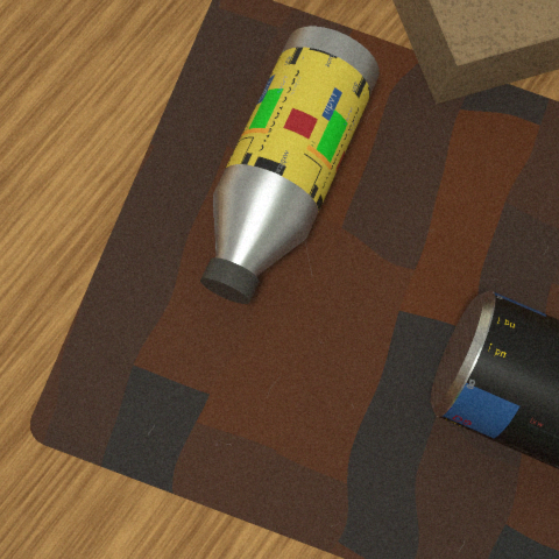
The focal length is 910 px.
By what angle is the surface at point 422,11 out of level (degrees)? 90
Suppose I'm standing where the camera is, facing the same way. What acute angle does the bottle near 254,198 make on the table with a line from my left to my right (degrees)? 67
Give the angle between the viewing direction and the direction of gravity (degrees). 16
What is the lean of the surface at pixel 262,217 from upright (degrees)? 61
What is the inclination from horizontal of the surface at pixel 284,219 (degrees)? 42
